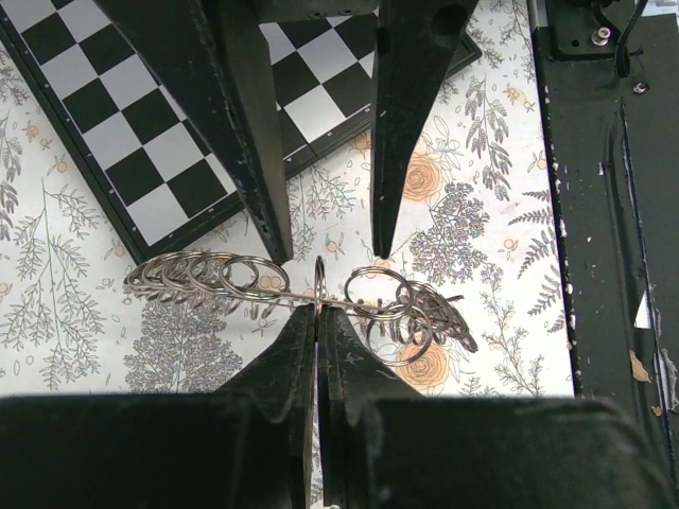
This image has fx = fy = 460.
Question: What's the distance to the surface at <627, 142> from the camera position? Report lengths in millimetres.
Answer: 375 mm, roughly.

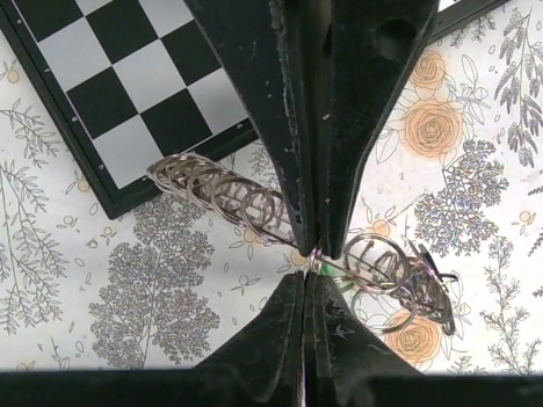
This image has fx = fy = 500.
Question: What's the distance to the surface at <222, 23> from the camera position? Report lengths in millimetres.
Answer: 90 mm, roughly.

